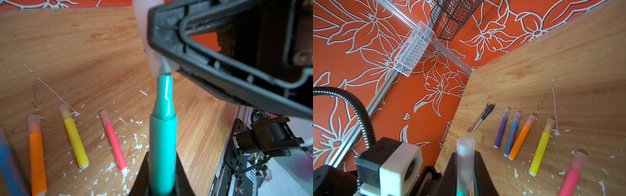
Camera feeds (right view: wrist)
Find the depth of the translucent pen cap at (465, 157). 8.2 centimetres
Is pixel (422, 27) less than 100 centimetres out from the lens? yep
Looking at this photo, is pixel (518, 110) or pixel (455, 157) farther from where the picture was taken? pixel (518, 110)
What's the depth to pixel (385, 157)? 9.9 centimetres
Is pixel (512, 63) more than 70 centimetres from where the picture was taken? nope
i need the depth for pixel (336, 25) 51.7 centimetres
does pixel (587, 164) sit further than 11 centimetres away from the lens yep
